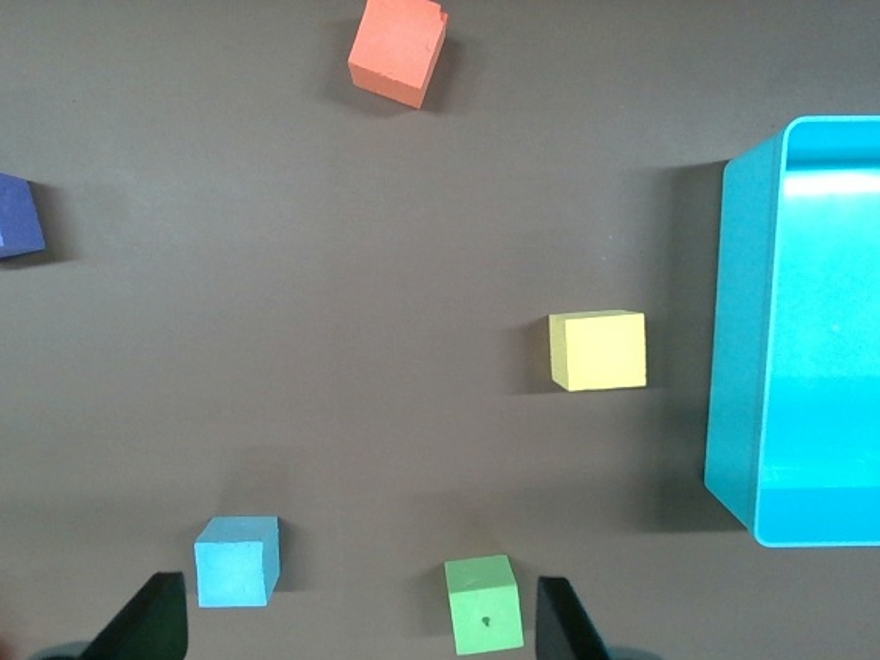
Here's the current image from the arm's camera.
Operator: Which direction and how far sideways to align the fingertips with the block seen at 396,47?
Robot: 7 mm to the right
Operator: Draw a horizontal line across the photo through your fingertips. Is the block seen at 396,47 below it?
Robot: no
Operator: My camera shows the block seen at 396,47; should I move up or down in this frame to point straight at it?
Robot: up
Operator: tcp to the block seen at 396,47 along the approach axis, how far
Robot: 323 mm
